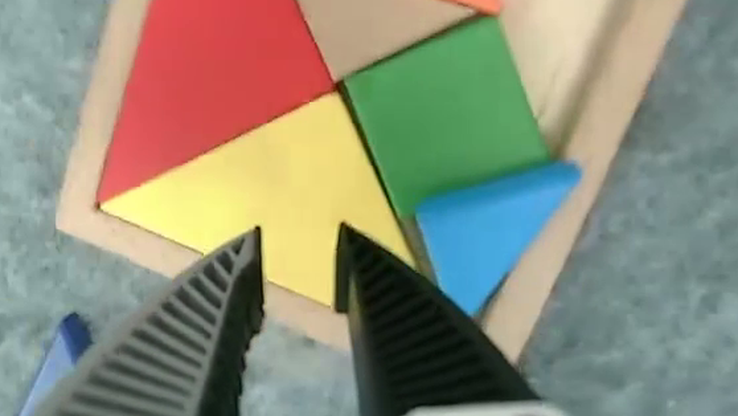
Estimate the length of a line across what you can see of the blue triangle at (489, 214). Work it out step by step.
True size ≈ 2.0 cm
Edge pixels: (457, 190), (529, 244)
Apparent size = √((529 − 457)² + (244 − 190)²) = 90 px
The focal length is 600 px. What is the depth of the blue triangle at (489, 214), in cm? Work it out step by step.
Distance from the camera = focal length × true size ÷ apparent size = 600 × 2.0 ÷ 90 = 13.3 cm
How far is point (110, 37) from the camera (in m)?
0.148
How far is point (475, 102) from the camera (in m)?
0.133
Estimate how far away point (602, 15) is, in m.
0.127
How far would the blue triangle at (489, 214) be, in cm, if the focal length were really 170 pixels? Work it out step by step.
Distance from the camera = focal length × true size ÷ apparent size = 170 × 2.0 ÷ 90 = 3.8 cm
